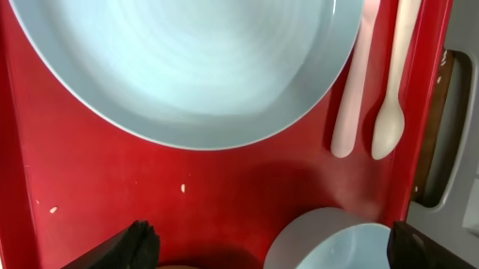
(1) Guess how far the plate @ <160, 43> is from the lens.
Solution: ~170 mm
(2) Is the plate @ <160, 43> to the gripper's left or to its right?
Solution: left
(3) What's the vertical misalignment between the gripper heading and the plate @ <160, 43>, seen in the wrist cam?
Solution: 40 mm up
